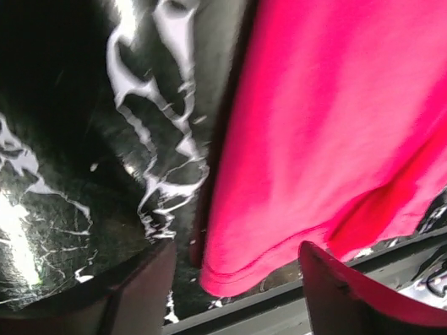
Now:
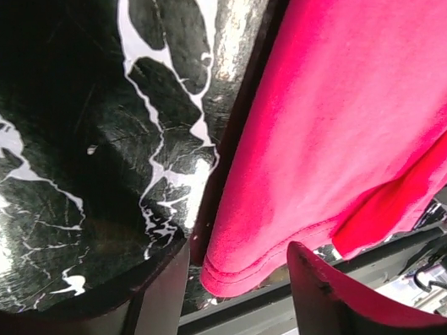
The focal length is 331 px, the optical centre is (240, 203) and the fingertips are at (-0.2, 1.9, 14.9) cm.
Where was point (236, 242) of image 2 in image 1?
[229, 245]
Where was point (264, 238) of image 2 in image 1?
[256, 242]
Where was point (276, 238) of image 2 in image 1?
[270, 242]
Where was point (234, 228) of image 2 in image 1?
[226, 232]
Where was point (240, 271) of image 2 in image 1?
[235, 272]
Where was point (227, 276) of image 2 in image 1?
[223, 276]
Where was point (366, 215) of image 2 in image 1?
[359, 220]
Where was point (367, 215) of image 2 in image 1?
[359, 220]
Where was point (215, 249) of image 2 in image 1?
[210, 252]
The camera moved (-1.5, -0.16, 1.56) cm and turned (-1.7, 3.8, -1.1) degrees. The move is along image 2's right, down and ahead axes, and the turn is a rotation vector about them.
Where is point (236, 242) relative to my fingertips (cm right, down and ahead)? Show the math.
Same point in image 1: (229, 245)
Lens distortion: small
Corrected for the turn = (229, 245) rotated by (1.7, -3.8, 1.1) degrees = (206, 235)
Shift in x = 206 - 236 = -30 px
Pixels from centre = 206 - 240 = -34 px
Depth = (focal length · move right - pixels from centre · move ahead) / shift = (331 · (-1.5) - (-34) · 1.56) / (-30) = (-496.5 - (-53.04)) / (-30) = -443.46 / (-30) = 14.8 cm
Right of the camera = (x - centre x) · depth / focal length = (236 - 240) · 14.8 / 331 = -0.2 cm
Down from the camera = (y - centre y) · depth / focal length = (242 - 203) · 14.8 / 331 = 1.7 cm
From the fingertips = (right, down, depth) - fingertips = (-0.2, 1.7, 14.8) - (-0.2, 1.9, 14.9) = (0.0, -0.2, -0.1) cm
Between the fingers? yes
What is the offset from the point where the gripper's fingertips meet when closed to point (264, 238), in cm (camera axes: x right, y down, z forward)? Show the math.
Same point in image 1: (256, 242)
Lens distortion: small
Corrected for the turn = (256, 242) rotated by (1.7, -3.8, 1.1) degrees = (233, 232)
Shift in x = 233 - 264 = -31 px
Pixels from centre = 233 - 240 = -7 px
Depth = (focal length · move right - pixels from centre · move ahead) / shift = (331 · (-1.5) - (-7) · 1.56) / (-31) = (-496.5 - (-10.92)) / (-31) = -485.58 / (-31) = 15.7 cm
Right of the camera = (x - centre x) · depth / focal length = (264 - 240) · 15.7 / 331 = 1.1 cm
Down from the camera = (y - centre y) · depth / focal length = (238 - 203) · 15.7 / 331 = 1.7 cm
From the fingertips = (right, down, depth) - fingertips = (1.1, 1.7, 15.7) - (-0.2, 1.9, 14.9) = (1.3, -0.2, 0.8) cm
Between the fingers? maybe
